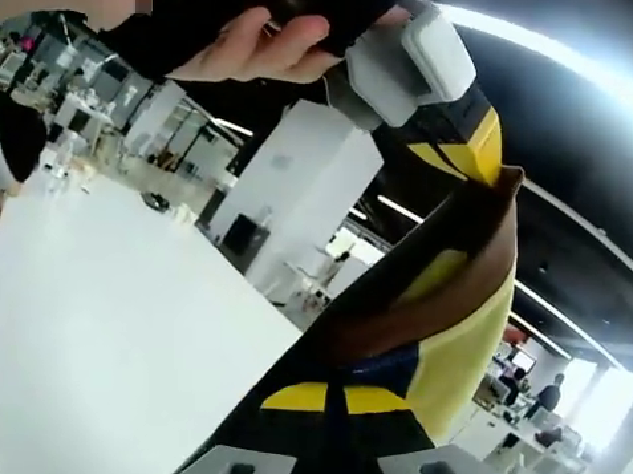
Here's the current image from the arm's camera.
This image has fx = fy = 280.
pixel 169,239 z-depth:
47 inches
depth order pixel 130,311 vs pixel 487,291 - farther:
pixel 130,311
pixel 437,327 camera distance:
4 inches
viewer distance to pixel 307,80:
4 inches
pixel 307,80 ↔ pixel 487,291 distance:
5 inches
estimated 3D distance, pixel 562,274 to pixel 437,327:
179 inches
